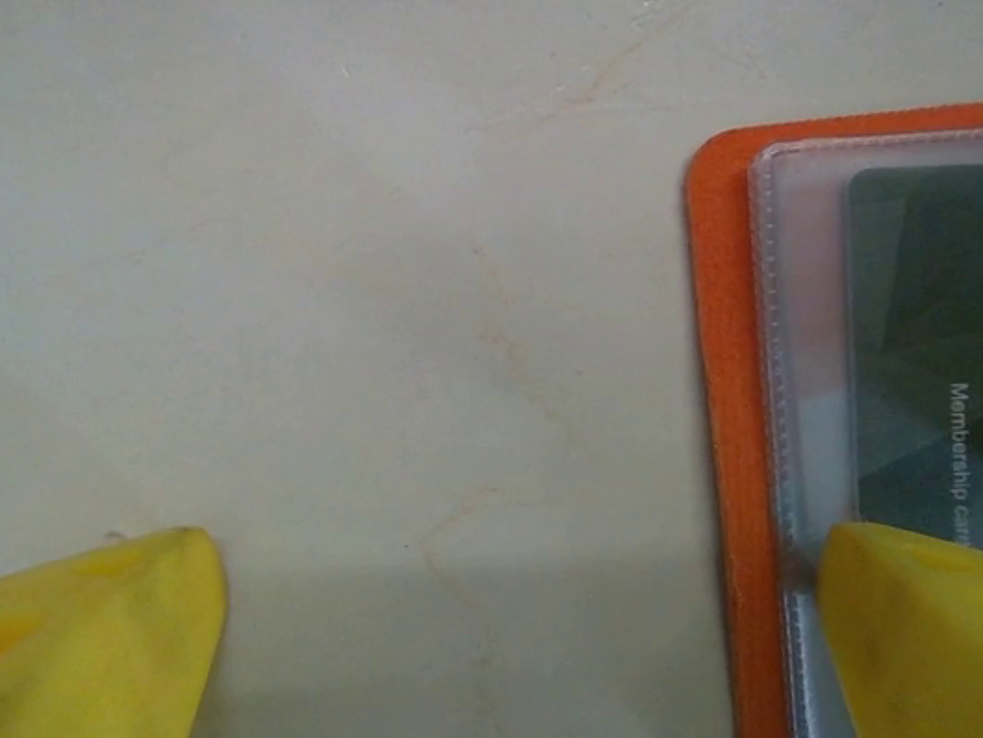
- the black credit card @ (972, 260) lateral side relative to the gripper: right
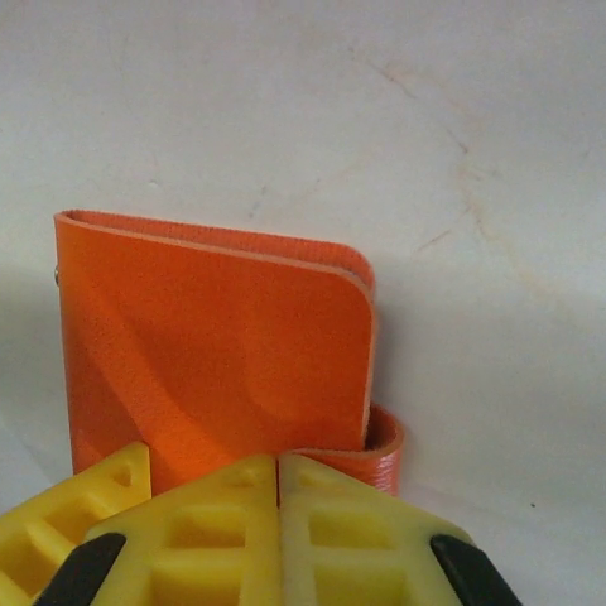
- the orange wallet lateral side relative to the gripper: left
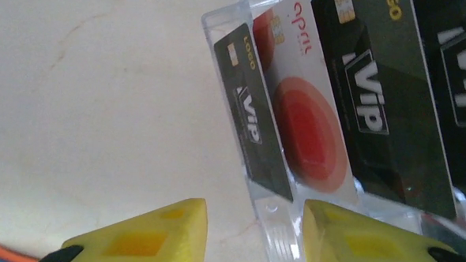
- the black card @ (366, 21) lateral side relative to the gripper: right
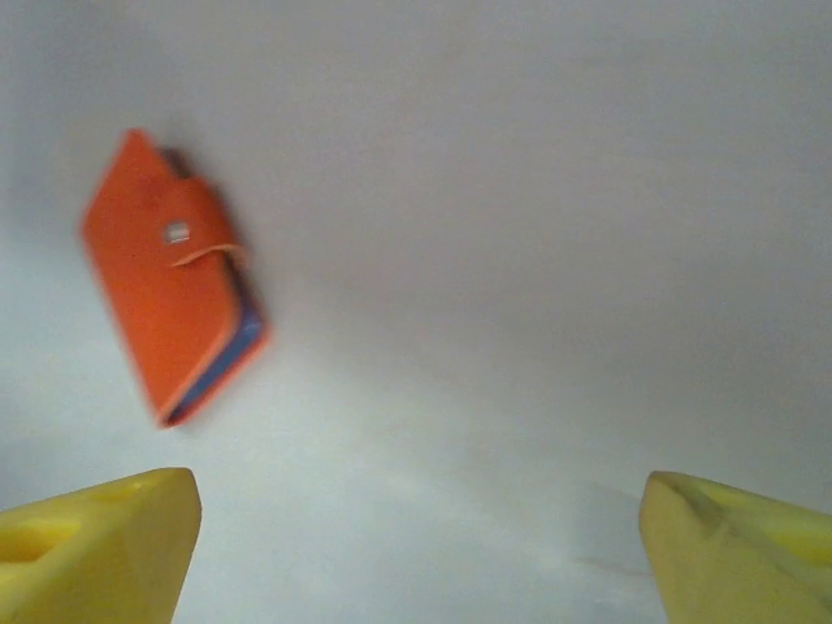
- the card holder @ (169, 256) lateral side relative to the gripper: left
